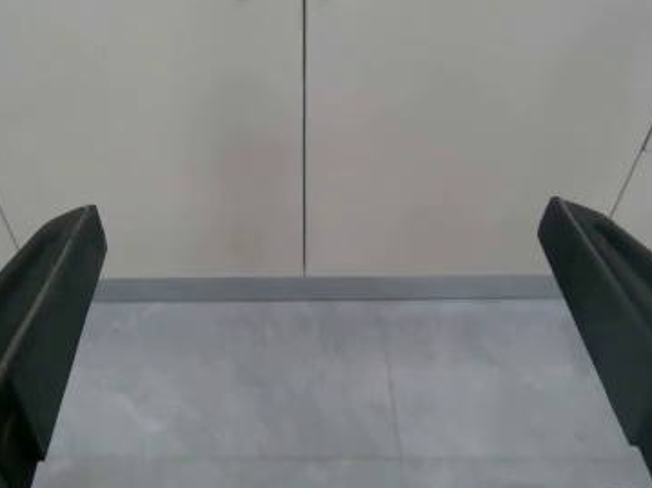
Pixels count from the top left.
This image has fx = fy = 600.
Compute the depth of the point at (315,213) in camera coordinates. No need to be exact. approx. 31 in
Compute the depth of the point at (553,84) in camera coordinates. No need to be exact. approx. 26 in
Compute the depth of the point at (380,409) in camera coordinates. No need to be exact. approx. 34 in
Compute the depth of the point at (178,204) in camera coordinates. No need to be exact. approx. 30 in
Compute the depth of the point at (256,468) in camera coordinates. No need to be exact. approx. 31 in
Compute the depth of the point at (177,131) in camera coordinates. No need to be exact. approx. 27 in
